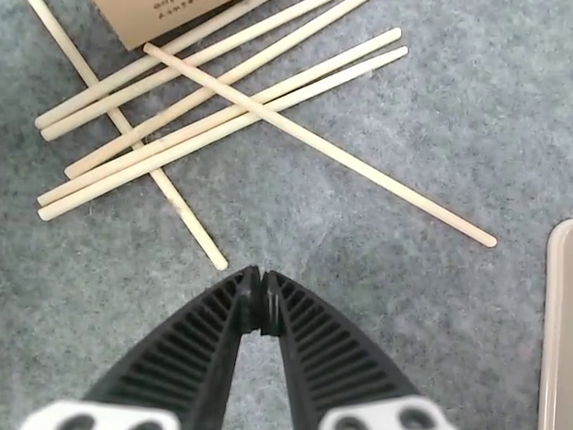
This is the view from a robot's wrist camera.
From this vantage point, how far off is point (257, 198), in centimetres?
19.8 centimetres
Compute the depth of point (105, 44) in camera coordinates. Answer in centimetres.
19.8 centimetres
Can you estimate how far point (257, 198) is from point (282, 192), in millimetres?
13 millimetres
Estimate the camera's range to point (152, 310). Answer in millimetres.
184 millimetres
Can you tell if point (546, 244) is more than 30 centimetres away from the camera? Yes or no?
no
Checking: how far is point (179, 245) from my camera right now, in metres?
0.189 metres
